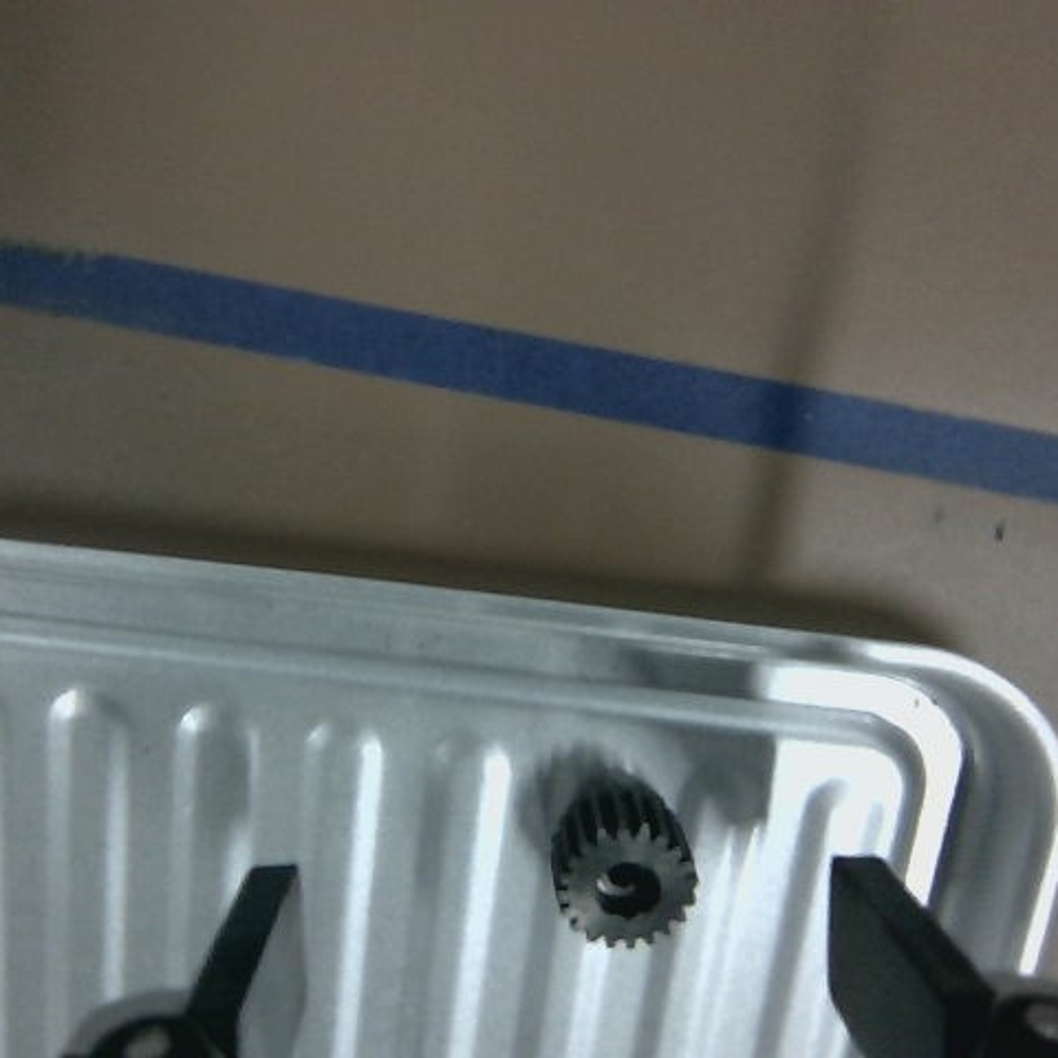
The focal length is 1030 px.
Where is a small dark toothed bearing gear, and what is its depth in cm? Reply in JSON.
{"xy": [620, 854], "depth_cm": 15.4}
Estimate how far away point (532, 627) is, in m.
0.159
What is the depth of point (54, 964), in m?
0.173
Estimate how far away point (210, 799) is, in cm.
16.6
